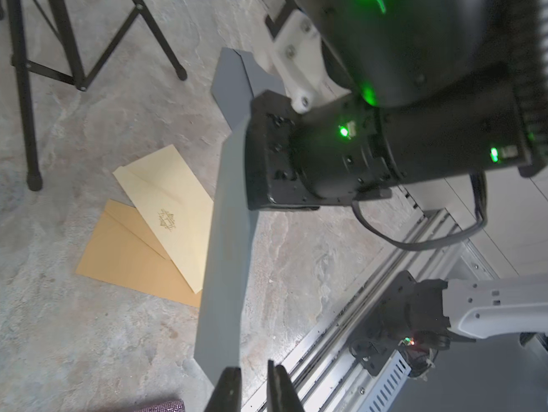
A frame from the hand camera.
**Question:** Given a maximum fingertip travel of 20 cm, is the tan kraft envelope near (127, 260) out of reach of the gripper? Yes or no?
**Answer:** Yes

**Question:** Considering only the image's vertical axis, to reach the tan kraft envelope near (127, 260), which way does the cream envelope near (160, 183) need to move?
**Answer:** down

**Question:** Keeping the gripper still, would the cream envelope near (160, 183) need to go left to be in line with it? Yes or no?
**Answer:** No

